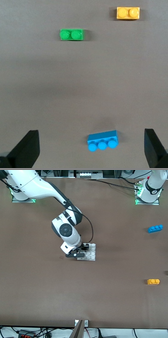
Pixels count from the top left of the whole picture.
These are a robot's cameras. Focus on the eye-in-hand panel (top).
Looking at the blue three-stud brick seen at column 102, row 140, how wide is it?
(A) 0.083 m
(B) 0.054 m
B
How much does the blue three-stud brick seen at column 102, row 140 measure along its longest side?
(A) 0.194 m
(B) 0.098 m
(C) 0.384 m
B
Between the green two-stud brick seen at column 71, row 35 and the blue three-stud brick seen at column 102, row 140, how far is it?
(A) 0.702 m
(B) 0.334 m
B
